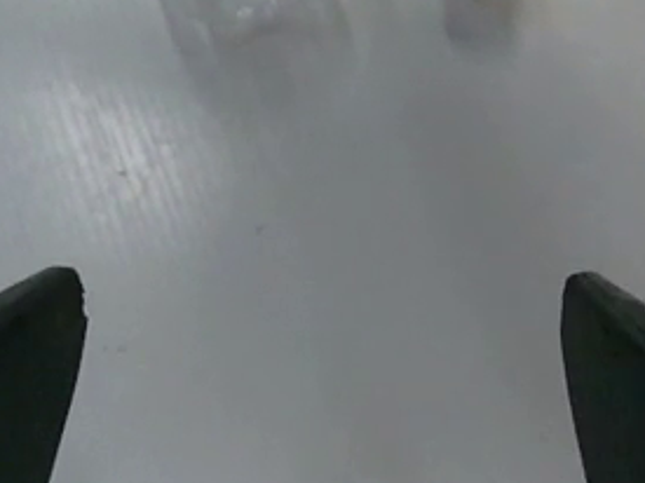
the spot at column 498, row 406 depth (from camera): 13.1 inches.
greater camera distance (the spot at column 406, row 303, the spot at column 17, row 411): The spot at column 406, row 303.
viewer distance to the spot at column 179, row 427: 12.2 inches.
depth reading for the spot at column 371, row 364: 12.9 inches.
